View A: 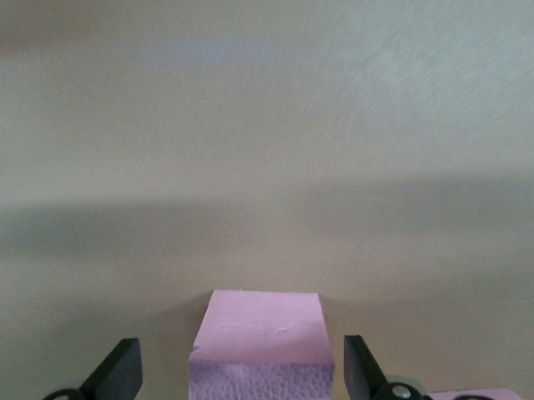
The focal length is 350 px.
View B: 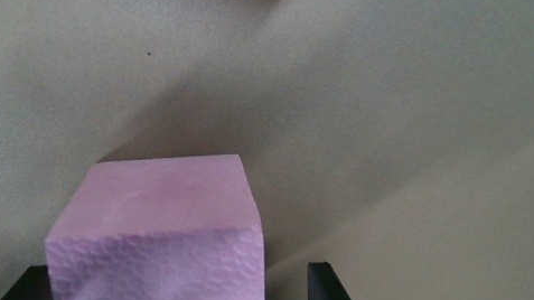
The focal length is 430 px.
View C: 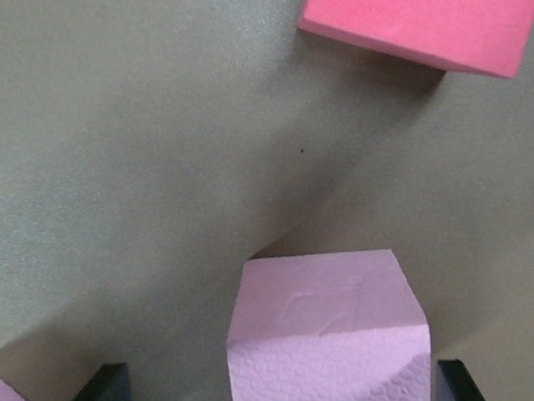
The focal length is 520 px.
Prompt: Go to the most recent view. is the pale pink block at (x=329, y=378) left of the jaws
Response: No.

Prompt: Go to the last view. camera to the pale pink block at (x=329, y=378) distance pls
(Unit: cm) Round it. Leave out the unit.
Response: 15

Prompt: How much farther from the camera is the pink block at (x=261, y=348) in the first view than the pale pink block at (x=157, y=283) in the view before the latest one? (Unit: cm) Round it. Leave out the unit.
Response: 3

